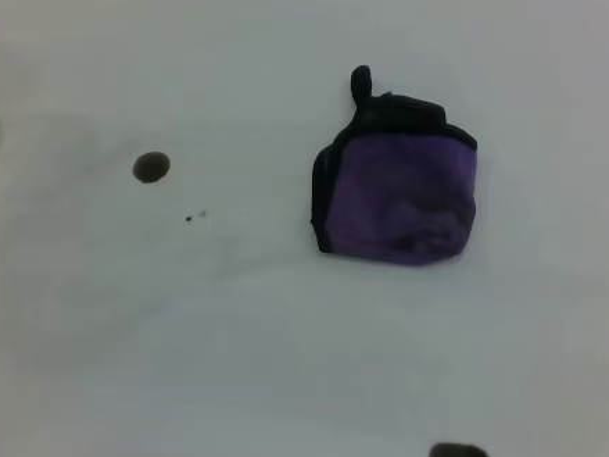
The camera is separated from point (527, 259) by 22 in.
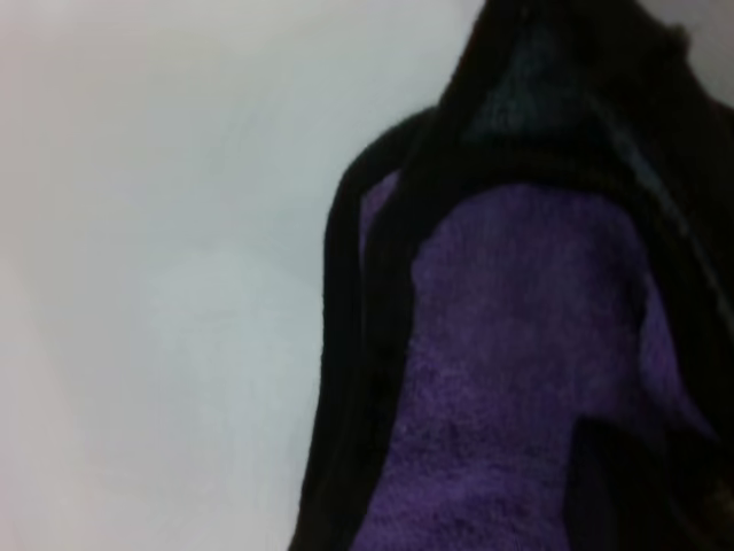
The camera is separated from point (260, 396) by 6 in.
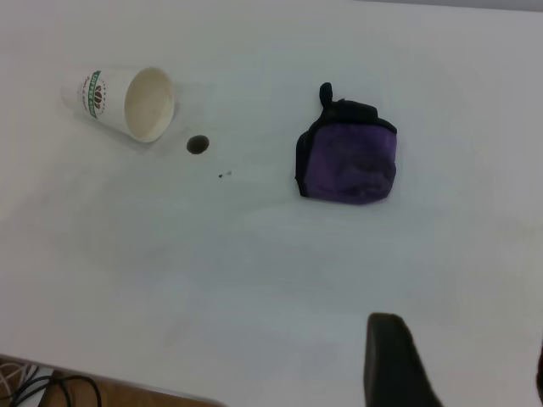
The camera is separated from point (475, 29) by 28 in.
